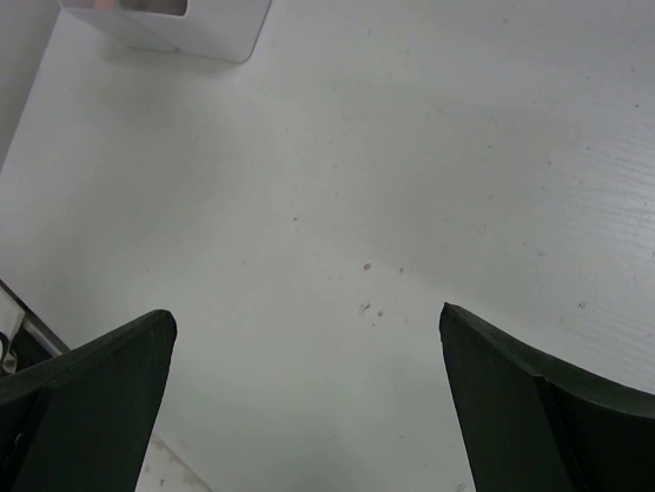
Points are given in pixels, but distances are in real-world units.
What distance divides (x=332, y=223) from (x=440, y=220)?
7.7cm

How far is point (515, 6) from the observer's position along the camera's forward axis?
292mm

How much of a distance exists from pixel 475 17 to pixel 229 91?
20.8 centimetres

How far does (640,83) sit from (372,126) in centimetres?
15.7

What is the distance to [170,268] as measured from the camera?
40.6 centimetres

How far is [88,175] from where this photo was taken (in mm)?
490

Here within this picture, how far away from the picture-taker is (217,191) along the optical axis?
39.3 centimetres

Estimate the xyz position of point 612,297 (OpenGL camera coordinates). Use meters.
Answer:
(0.148, -0.027, -0.241)

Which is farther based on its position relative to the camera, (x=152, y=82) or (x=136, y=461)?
(x=152, y=82)

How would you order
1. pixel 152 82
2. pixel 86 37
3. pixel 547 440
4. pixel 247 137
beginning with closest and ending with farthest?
pixel 547 440 → pixel 247 137 → pixel 152 82 → pixel 86 37

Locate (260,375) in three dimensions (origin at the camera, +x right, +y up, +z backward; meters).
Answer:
(-0.049, -0.096, -0.340)

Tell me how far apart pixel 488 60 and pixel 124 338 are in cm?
27.4

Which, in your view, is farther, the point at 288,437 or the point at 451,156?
the point at 288,437

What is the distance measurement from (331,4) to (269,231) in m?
0.184

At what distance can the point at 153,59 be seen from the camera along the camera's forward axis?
467 mm

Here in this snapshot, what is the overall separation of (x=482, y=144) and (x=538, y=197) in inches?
1.90

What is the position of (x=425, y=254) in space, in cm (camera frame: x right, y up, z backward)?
(6.2, -0.5, -29.4)

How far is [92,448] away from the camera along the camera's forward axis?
0.096m

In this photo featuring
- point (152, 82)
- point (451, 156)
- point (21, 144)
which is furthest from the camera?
point (21, 144)

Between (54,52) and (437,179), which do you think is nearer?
(437,179)

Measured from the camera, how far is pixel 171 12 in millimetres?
424

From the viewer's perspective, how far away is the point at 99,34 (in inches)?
20.62

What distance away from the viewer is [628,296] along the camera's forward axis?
0.779 ft
